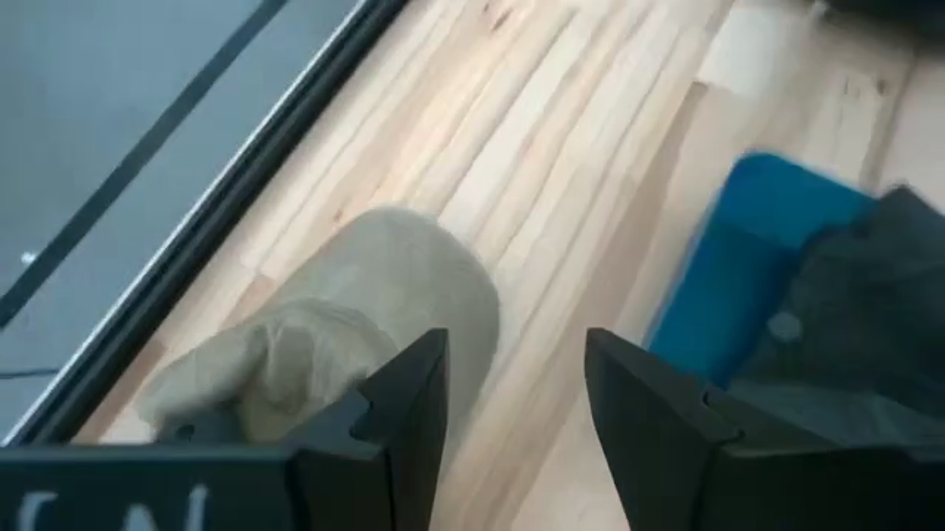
Side offset from my fingertips to the beige hat @ 362,317? Roughly is fine. Say it as you would aloud.
Left seventy-five millimetres
How far ahead along the tool axis is the dark hat @ 871,311 from the TCP? Roughly is fine. Say it as you would aloud.
One hundred thirty millimetres
Can you tell how far the beige hat @ 362,317 is from the camera? Roughly is fine. Say it as you would aloud.
Two hundred sixty-nine millimetres
